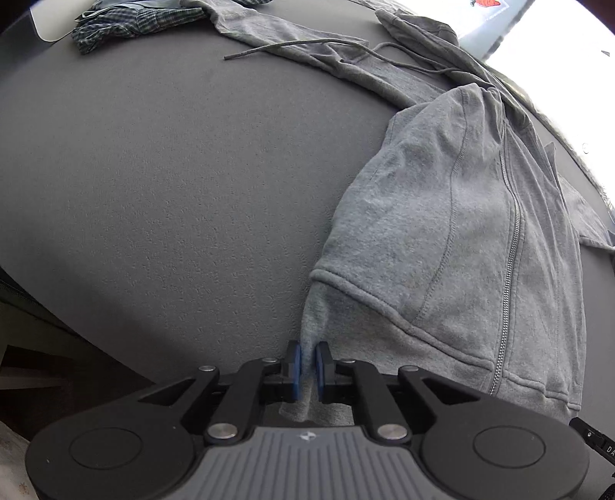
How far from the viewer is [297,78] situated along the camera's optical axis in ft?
0.82

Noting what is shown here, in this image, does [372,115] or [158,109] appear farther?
[372,115]

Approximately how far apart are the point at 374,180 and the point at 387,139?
78mm

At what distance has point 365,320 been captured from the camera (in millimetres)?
158

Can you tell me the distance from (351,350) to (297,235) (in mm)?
85

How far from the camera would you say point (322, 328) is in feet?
0.51

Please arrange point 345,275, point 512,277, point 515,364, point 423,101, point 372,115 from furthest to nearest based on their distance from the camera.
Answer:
point 423,101 > point 372,115 > point 512,277 > point 515,364 > point 345,275

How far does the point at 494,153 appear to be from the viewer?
260mm

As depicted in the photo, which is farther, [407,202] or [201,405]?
[407,202]

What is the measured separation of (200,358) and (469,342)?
0.18 meters

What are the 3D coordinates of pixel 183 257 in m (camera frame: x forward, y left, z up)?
(0.172, 0.080, 0.014)

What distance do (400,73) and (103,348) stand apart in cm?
44.2

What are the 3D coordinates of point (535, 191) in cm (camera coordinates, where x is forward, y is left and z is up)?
(27.3, -29.7, 11.4)

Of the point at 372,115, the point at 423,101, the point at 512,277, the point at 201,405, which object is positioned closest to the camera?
the point at 201,405

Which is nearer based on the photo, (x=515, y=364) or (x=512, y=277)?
(x=515, y=364)

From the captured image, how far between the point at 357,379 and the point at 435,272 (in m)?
0.11

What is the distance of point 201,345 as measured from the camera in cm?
16.0

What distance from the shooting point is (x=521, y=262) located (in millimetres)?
219

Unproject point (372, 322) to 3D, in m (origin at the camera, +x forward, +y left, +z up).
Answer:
(0.158, -0.037, -0.024)

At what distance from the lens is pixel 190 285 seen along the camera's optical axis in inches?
6.65

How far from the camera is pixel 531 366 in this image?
0.620 ft

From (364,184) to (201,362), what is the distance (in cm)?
16.3

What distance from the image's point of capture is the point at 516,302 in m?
0.20
